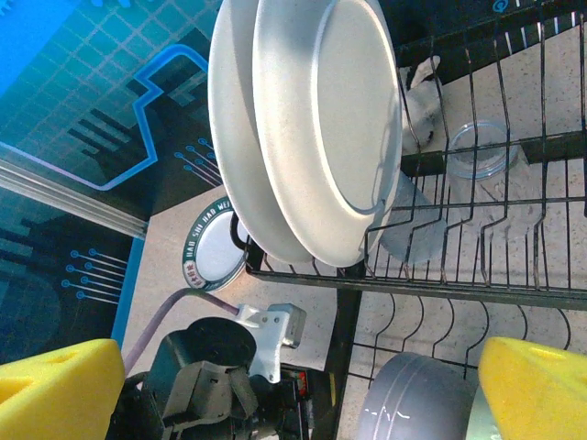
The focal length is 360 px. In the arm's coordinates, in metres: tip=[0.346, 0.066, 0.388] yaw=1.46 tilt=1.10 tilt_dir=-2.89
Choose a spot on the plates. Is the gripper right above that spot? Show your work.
Plates: pixel (312, 128)
Where the gripper would land: (514, 409)
Offset right in the image ≈ -0.018 m
Offset up in the image ≈ 0.125 m
Image right, in the arm's axes = (cos(yaw), sin(yaw)) = (cos(1.46), sin(1.46)) = (0.111, 0.994)
Image up, in the arm's axes = (-sin(yaw), cos(yaw)) = (-0.994, 0.111)
Move = offset right × image right + offset up × image up = -0.018 × (0.111, 0.994) + 0.125 × (-0.994, 0.111) = (-0.126, -0.004) m
Goal = tip + move = (0.346, 0.066) + (-0.126, -0.004) = (0.220, 0.062) m
Length of the move = √((-0.126)² + (-0.004)²) = 0.126 m
Lined up (within 0.02 m)? 0.126 ≥ 0.02, so no
